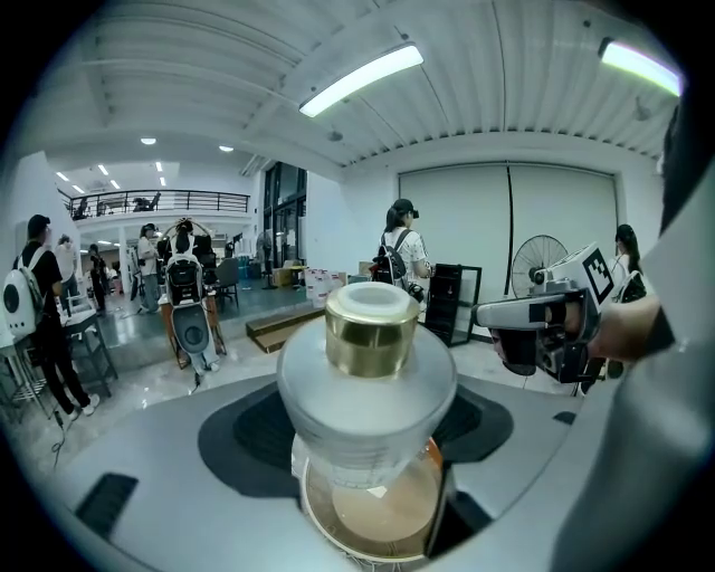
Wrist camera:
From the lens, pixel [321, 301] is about 10 feet away.
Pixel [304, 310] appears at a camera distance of 9 feet.
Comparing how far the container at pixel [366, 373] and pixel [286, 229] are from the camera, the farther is pixel [286, 229].
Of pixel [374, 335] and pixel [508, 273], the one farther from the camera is pixel [508, 273].
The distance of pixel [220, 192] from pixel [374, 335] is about 30 feet.
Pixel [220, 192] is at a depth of 18 feet.
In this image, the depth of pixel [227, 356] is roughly 5 feet.
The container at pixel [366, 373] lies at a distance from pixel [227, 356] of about 8 feet.
